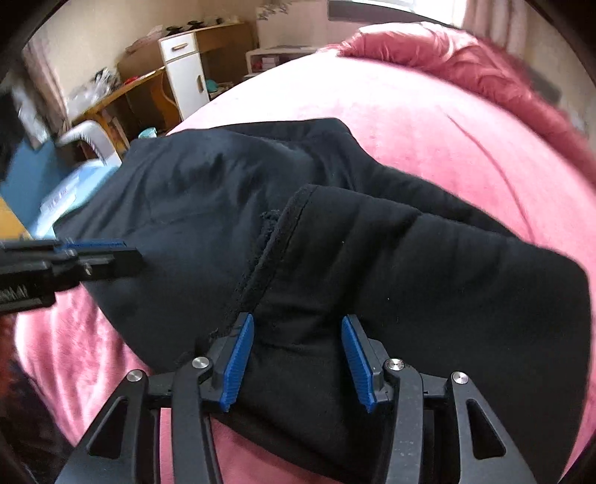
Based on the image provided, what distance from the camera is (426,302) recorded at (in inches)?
4.39

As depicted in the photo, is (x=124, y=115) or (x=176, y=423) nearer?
(x=176, y=423)

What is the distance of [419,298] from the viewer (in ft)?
0.366

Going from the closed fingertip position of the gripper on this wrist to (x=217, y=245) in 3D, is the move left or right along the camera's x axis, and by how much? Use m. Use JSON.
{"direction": "left", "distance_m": 0.055}

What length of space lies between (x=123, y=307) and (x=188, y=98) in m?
1.484

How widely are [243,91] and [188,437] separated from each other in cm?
53.1

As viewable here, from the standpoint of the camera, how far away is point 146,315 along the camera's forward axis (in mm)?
130

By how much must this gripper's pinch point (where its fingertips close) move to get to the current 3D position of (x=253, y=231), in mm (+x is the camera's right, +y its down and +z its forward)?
(-30, -56, 25)

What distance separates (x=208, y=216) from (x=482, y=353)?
0.212 meters

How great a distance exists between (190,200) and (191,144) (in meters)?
0.092

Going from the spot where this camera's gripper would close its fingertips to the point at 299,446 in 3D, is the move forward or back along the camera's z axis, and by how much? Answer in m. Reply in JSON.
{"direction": "back", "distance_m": 0.043}

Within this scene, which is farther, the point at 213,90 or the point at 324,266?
the point at 213,90

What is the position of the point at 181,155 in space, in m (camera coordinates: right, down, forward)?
(-0.125, -0.114, 0.209)

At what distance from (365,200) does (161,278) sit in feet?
0.468

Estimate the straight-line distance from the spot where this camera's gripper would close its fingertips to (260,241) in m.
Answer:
0.057

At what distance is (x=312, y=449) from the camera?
0.279 feet

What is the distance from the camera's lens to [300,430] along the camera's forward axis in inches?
3.49

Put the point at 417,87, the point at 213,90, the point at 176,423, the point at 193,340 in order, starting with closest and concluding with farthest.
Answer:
the point at 176,423 < the point at 193,340 < the point at 417,87 < the point at 213,90

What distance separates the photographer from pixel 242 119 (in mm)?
279

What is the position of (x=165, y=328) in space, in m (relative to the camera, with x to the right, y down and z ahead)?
(-0.084, 0.044, 0.126)

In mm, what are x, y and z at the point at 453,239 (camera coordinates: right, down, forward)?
(95, -12, 114)

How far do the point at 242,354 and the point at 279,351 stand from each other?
0.102 ft

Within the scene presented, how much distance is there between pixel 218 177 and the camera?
0.608 ft

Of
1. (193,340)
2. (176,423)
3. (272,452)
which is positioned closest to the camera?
(176,423)

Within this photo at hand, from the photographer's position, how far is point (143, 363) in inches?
4.61

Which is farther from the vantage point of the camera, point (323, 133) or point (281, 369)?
point (323, 133)

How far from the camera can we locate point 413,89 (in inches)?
14.62
